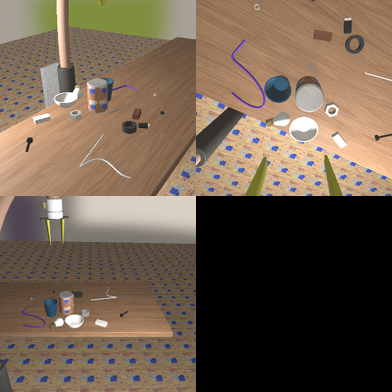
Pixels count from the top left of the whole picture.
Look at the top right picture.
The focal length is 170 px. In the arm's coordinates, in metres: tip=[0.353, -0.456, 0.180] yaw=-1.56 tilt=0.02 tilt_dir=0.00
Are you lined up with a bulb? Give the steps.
Bulb: at (278, 120)
Spot straight below the gripper: (299, 90)
Gap right in the image ≈ -0.067 m
Gap up in the image ≈ -0.109 m
Image right, in the arm's axes = (cos(yaw), sin(yaw)) = (cos(-1.56), sin(-1.56)) = (0.011, -1.000)
Image up, in the arm's axes = (-sin(yaw), cos(yaw)) = (1.000, 0.011)
Move = gap right × image right + gap up × image up = -0.067 × (0.011, -1.000) + (-0.109) × (1.000, 0.011) = (-0.110, 0.066) m
New position = tip + move = (0.353, -0.456) + (-0.110, 0.066) = (0.243, -0.390) m
Length of the move = √((-0.110)² + 0.066²) = 0.128 m
Lined up (within 0.02 m)? 0.128 ≥ 0.02, so no
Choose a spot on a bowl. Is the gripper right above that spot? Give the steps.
Bowl: at (303, 129)
Spot straight below the gripper: (299, 90)
Gap right in the image ≈ 0.007 m
Gap up in the image ≈ -0.163 m
Image right, in the arm's axes = (cos(yaw), sin(yaw)) = (cos(-1.56), sin(-1.56)) = (0.011, -1.000)
Image up, in the arm's axes = (-sin(yaw), cos(yaw)) = (1.000, 0.011)
Move = gap right × image right + gap up × image up = 0.007 × (0.011, -1.000) + (-0.163) × (1.000, 0.011) = (-0.163, -0.009) m
New position = tip + move = (0.353, -0.456) + (-0.163, -0.009) = (0.190, -0.465) m
Length of the move = √((-0.163)² + (-0.009)²) = 0.163 m
Lined up (within 0.02 m)? 0.163 ≥ 0.02, so no
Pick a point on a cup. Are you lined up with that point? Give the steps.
Cup: at (278, 89)
Spot straight below the gripper: (299, 90)
Gap right in the image ≈ -0.066 m
Gap up in the image ≈ -0.022 m
Image right, in the arm's axes = (cos(yaw), sin(yaw)) = (cos(-1.56), sin(-1.56)) = (0.011, -1.000)
Image up, in the arm's axes = (-sin(yaw), cos(yaw)) = (1.000, 0.011)
Move = gap right × image right + gap up × image up = -0.066 × (0.011, -1.000) + (-0.022) × (1.000, 0.011) = (-0.023, 0.066) m
New position = tip + move = (0.353, -0.456) + (-0.023, 0.066) = (0.330, -0.390) m
Length of the move = √((-0.023)² + 0.066²) = 0.070 m
Lined up (within 0.02 m)? 0.070 ≥ 0.02, so no
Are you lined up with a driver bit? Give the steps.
Driver bit: at (312, 67)
Spot straight below the gripper: (299, 90)
Gap right in the image ≈ 0.039 m
Gap up in the image ≈ 0.041 m
Image right, in the arm's axes = (cos(yaw), sin(yaw)) = (cos(-1.56), sin(-1.56)) = (0.011, -1.000)
Image up, in the arm's axes = (-sin(yaw), cos(yaw)) = (1.000, 0.011)
Move = gap right × image right + gap up × image up = 0.039 × (0.011, -1.000) + 0.041 × (1.000, 0.011) = (0.041, -0.039) m
New position = tip + move = (0.353, -0.456) + (0.041, -0.039) = (0.394, -0.495) m
Length of the move = √(0.041² + (-0.039)²) = 0.057 m
Lined up (within 0.02 m)? 0.057 ≥ 0.02, so no
